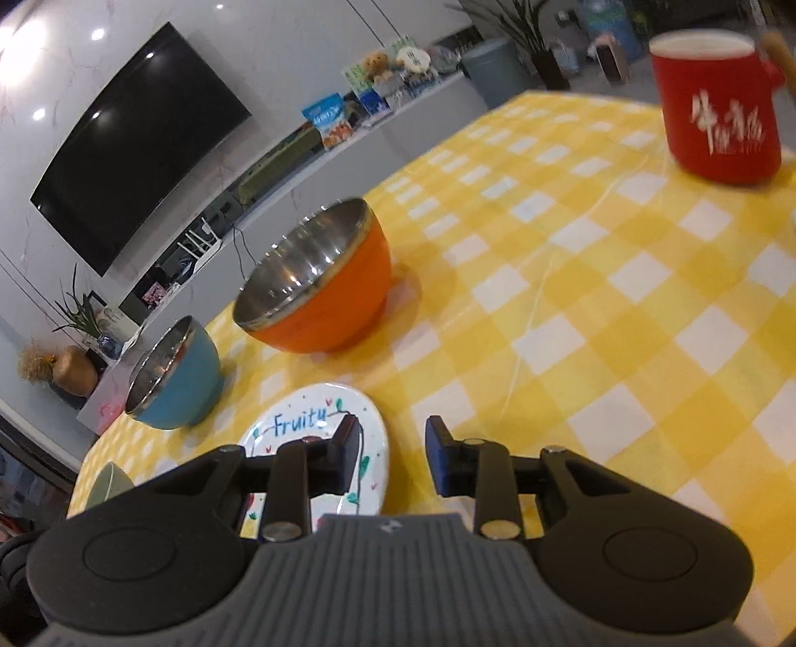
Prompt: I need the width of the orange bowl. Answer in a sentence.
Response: For the orange bowl, the width is 10.5 cm.

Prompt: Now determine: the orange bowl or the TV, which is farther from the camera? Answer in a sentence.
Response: Depth comparison of the orange bowl and the TV: the farther is the TV.

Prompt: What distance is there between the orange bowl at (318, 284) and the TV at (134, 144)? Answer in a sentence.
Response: The direct distance between the orange bowl and the TV works out to 173.5 cm.

